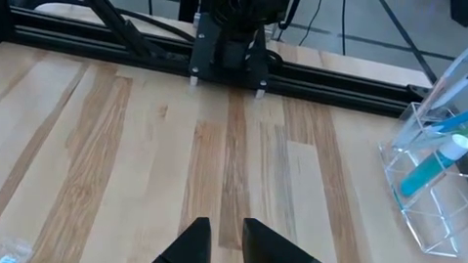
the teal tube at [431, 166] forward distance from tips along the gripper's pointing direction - 0.265 metres
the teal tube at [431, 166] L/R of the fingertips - Right
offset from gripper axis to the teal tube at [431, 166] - Right 0.272 metres, down 0.067 metres
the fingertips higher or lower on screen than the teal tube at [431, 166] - Lower
